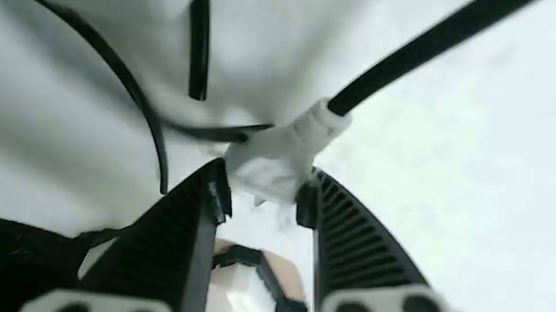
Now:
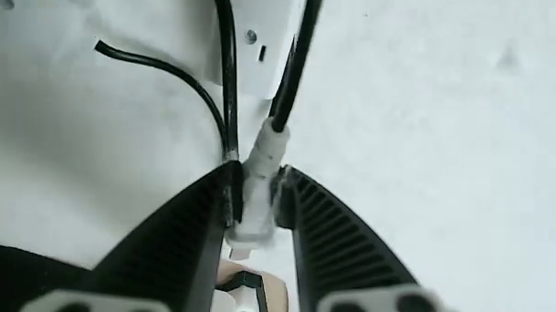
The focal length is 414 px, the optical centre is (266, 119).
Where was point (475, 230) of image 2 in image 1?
out of view
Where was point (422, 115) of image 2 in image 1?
[492, 53]
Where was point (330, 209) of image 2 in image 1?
on the gripper
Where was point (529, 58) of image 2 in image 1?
out of view
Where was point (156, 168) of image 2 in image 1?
[82, 134]
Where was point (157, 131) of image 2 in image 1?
[61, 85]
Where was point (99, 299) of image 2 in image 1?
on the gripper
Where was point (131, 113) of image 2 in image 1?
[16, 59]
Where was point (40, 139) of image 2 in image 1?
out of view
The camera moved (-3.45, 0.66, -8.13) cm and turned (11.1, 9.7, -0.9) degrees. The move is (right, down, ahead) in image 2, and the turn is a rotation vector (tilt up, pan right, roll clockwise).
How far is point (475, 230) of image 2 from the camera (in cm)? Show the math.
Same point in image 1: out of view, so can't triangulate
Depth ≈ 22.3 cm
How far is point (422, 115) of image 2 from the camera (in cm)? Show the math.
Same point in image 1: (492, 53)
Lens distortion: small
With the camera's turn undone = (492, 53) rotated by (-11.1, -9.7, 0.9) degrees = (406, 138)
Disparity in y = 138 - 115 = 23 px
Pixels from centre = 138 - 119 = 19 px
Depth = (focal length × move down - pixels from centre × move ahead) / disparity = (414 × 0.66 - 19 × (-8.13)) / 23 = (273.24 - (-154.47)) / 23 = 427.71 / 23 = 18.6 cm
